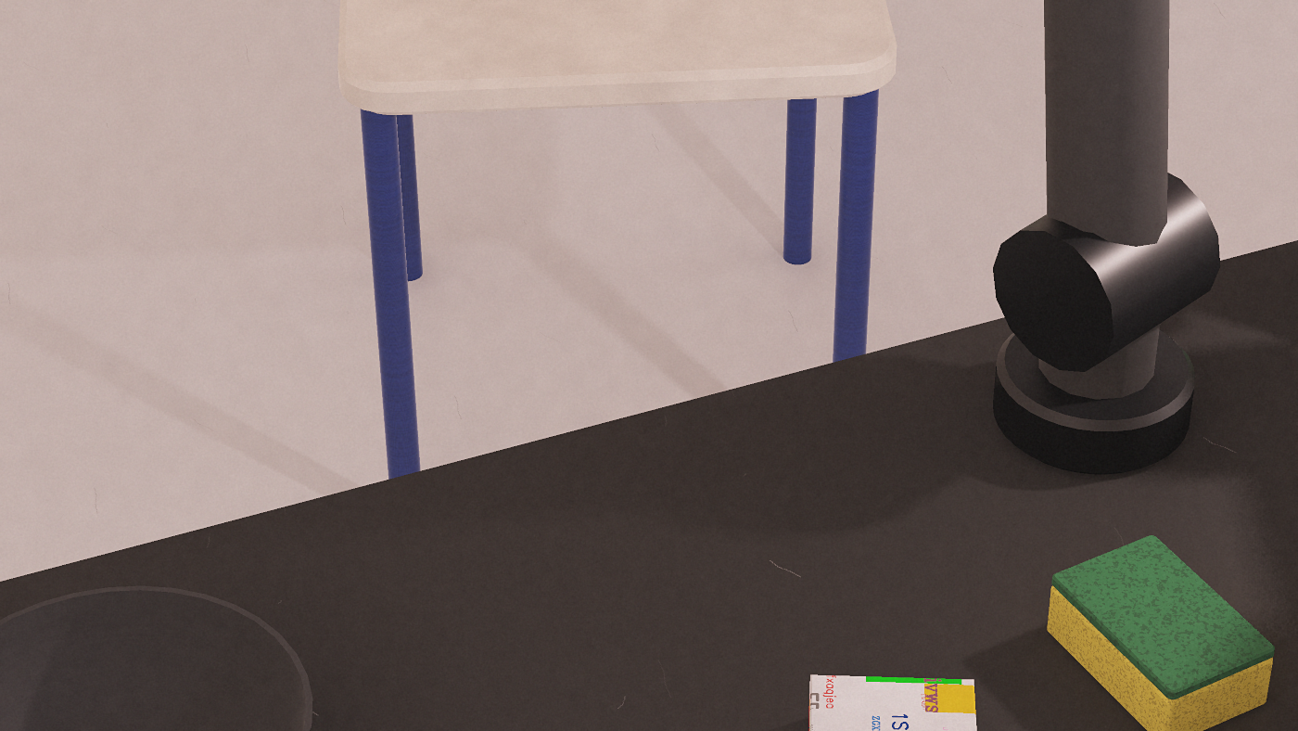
- nearer item, the surface at (x=208, y=262) vs the sponge at (x=1160, y=638): the sponge at (x=1160, y=638)
- range to the surface at (x=1075, y=584): 137 centimeters
- est. distance the surface at (x=995, y=316) to the sponge at (x=1160, y=638): 147 centimeters
- the surface at (x=445, y=648) → the surface at (x=1224, y=253) length: 164 centimeters
- farther from lens, the surface at (x=1022, y=303) or the surface at (x=1224, y=253): the surface at (x=1224, y=253)
- the surface at (x=138, y=634) distance from lens: 134 centimeters
